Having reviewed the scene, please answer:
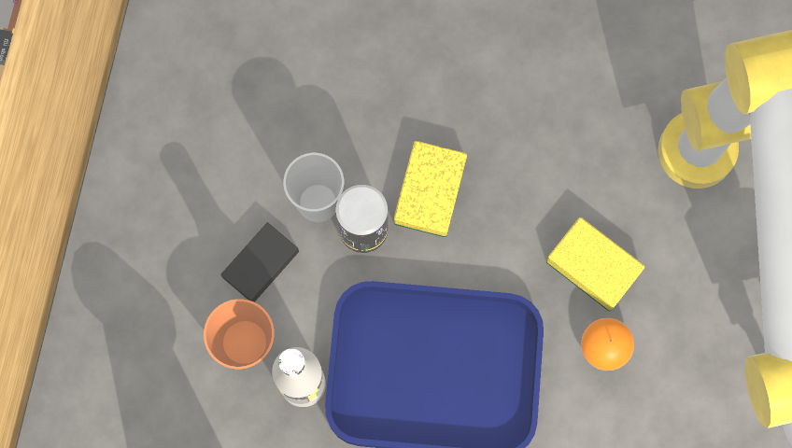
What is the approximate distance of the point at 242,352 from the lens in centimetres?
200.5

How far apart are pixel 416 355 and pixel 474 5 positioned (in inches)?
19.62

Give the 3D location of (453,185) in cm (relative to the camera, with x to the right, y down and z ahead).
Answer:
(7.7, -5.2, 202.5)

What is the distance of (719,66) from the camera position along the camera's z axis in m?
2.096

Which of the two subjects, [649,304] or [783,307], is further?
[649,304]

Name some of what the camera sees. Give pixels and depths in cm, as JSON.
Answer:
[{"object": "cup", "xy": [238, 333], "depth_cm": 201.0}, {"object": "bottle", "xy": [299, 376], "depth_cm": 180.6}]

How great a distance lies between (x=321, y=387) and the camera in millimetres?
1935

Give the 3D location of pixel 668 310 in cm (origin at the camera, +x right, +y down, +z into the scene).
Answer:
(36.3, 11.5, 202.2)

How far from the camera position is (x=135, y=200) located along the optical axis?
205.4 cm

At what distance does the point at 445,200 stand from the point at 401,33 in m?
0.255

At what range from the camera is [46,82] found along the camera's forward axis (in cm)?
184.0

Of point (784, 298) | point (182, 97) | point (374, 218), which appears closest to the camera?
point (784, 298)

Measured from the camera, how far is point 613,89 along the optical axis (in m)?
2.089

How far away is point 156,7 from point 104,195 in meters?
0.277

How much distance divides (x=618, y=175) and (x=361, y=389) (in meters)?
0.453

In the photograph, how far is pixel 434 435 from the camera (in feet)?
6.503

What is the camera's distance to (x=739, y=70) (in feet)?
5.387

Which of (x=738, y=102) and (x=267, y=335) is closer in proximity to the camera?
(x=738, y=102)
